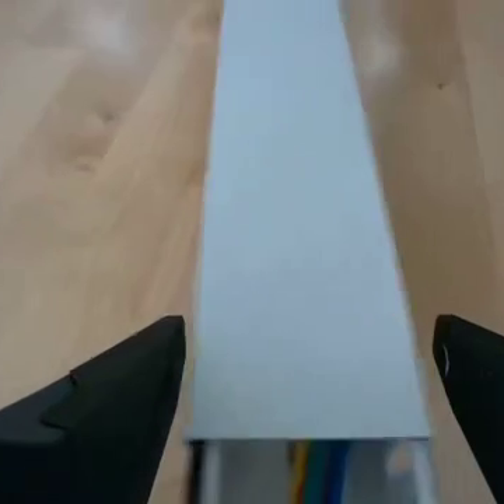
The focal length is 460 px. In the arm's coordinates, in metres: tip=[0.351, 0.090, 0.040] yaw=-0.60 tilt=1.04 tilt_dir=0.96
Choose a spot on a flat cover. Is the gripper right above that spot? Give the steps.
Flat cover: pixel (300, 282)
Where the gripper would land: (317, 335)
Gap right in the image ~ -0.005 m
Gap up in the image ~ 0.010 m
Image right, in the arm's axes = (cos(yaw), sin(yaw)) = (cos(-0.60), sin(-0.60)) = (0.825, -0.565)
Image up, in the arm's axes = (-sin(yaw), cos(yaw)) = (0.565, 0.825)
Move = gap right * image right + gap up * image up = -0.005 * (0.825, -0.565) + 0.010 * (0.565, 0.825) = (0.002, 0.011) m
Goal = tip + move = (0.351, 0.090) + (0.002, 0.011) = (0.353, 0.101) m
Distance to move = sqrt(0.002**2 + 0.011**2) = 0.011 m
Lined up (within 0.02 m)? 0.011 < 0.02, so yes
